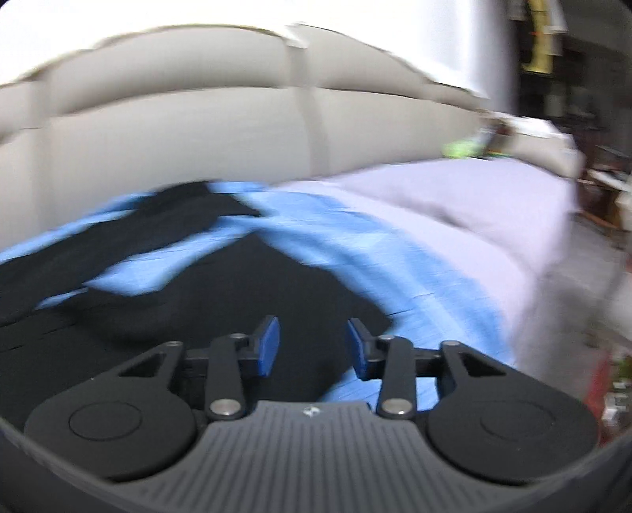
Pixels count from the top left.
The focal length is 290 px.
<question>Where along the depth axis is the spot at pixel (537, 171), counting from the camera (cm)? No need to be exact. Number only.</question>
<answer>96</answer>
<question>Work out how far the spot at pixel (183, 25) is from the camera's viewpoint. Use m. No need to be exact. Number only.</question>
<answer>0.47</answer>
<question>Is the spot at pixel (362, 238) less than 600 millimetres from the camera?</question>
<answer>Yep</answer>
